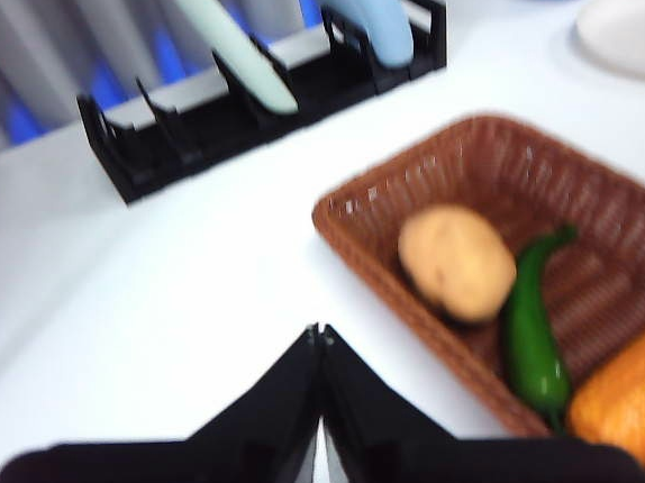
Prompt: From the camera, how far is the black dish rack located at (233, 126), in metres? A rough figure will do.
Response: Around 0.58 metres.

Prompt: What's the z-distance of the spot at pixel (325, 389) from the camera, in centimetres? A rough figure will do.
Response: Around 10 centimetres.

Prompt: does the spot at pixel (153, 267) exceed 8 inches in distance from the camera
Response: Yes.

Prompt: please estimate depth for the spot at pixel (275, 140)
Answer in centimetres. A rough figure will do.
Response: Around 57 centimetres.

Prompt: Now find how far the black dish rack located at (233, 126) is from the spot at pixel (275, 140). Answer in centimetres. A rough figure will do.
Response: Around 5 centimetres.

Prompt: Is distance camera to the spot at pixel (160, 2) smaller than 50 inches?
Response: Yes.

